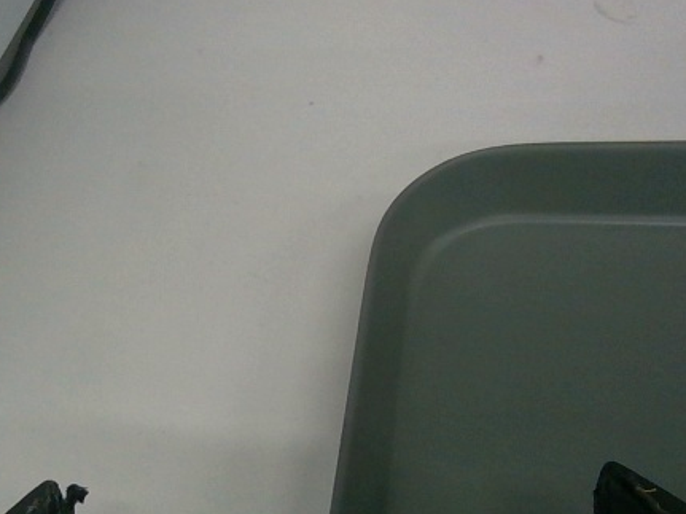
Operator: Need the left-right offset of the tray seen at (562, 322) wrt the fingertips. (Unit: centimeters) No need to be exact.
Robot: Close to 6 cm right.
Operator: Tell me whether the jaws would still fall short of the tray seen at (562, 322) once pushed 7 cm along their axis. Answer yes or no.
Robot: no
